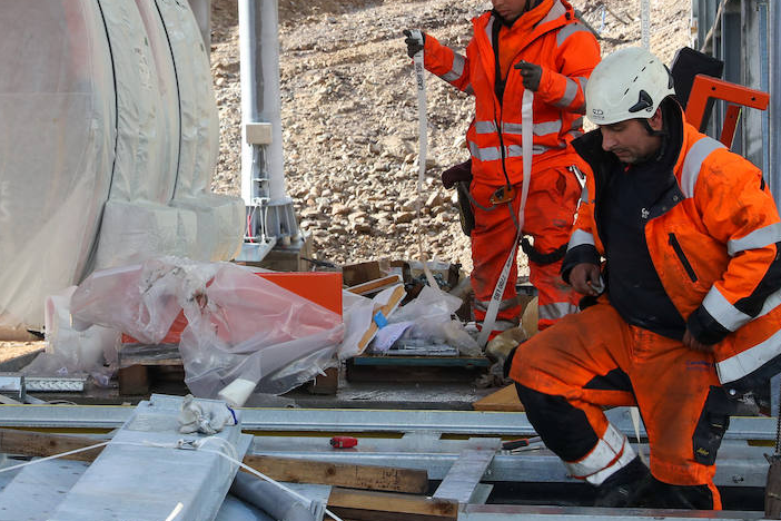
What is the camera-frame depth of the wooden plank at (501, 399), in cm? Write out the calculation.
Edges: (473, 408), (517, 392)
Physical span parallel to the image plane ≈ 16.3 cm
Span in pixels = √((517 − 473)² + (408 − 392)²) = 47 px
Focal length ≈ 1520 px
Depth = focal length × physical span / span in pixels = 1520 × 16.3 / 47 = 527.1 cm
